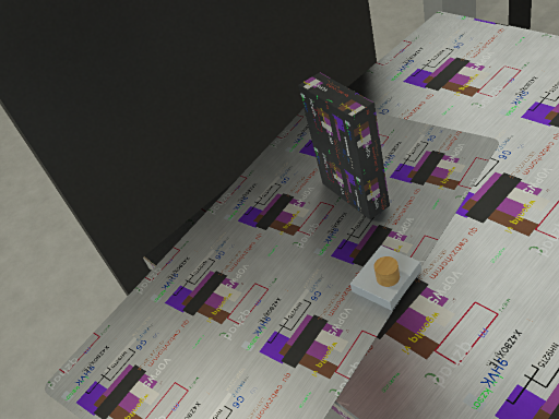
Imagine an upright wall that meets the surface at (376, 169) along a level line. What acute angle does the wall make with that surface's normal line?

90 degrees

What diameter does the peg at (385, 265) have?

0.029 m

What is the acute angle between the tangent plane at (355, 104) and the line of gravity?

90 degrees

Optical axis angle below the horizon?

43 degrees

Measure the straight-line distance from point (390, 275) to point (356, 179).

0.149 m

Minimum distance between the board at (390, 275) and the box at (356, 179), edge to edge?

0.064 m

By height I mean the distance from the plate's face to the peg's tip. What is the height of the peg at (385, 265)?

0.023 m

